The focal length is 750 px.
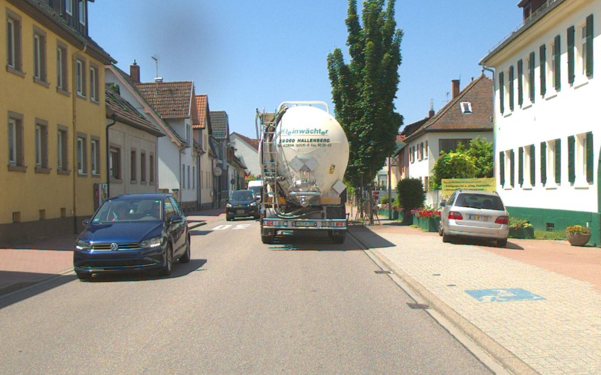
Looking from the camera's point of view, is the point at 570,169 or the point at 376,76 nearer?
the point at 570,169

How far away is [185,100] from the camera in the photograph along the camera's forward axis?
177 feet

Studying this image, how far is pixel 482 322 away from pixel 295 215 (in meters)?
11.8

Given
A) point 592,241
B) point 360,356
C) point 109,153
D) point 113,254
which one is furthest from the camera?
point 109,153

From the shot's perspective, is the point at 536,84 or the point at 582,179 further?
the point at 536,84

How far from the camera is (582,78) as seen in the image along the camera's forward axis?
25.3 m

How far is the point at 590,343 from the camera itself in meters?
7.29

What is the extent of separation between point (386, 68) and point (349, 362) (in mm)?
24679

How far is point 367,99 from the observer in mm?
30220

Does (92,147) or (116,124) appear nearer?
(92,147)

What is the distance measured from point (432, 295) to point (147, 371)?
18.8ft

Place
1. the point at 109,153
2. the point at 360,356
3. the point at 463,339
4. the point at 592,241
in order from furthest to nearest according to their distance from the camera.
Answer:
the point at 109,153
the point at 592,241
the point at 463,339
the point at 360,356

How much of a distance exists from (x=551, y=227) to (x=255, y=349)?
2358 cm

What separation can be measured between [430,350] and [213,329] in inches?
102

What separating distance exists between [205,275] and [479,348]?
7601 millimetres

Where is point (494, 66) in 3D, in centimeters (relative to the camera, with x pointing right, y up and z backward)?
(966, 572, -3736)

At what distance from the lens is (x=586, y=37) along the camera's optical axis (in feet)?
82.9

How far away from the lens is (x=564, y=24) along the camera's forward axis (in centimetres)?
2703

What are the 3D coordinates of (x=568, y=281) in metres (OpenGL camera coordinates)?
(4.34, -1.45, -12.12)

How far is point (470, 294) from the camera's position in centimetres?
1113

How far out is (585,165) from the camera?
2524 cm

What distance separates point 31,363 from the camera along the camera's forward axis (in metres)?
7.09

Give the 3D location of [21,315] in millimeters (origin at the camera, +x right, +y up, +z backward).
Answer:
(-3709, -1633, -10126)
